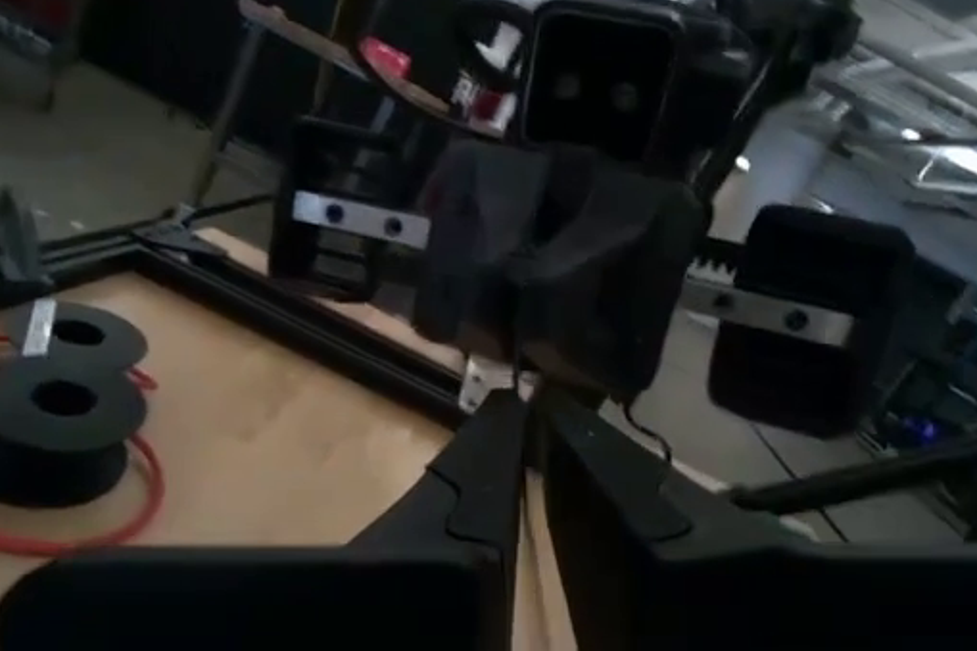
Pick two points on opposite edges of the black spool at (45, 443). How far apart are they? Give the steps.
Real size ≈ 6.6 cm
Opposite edges: (27, 506), (69, 365)
Size in the image = √((69 − 27)² + (506 − 365)²) = 147 px
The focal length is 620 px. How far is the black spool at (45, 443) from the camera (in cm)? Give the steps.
Depth = focal length × real size / size in the image = 620 × 6.6 / 147 = 27.8 cm
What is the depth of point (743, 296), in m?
0.18
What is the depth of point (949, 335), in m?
4.29
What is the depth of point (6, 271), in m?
0.36
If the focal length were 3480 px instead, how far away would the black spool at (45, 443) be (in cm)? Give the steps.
Depth = focal length × real size / size in the image = 3480 × 6.6 / 147 = 156.2 cm
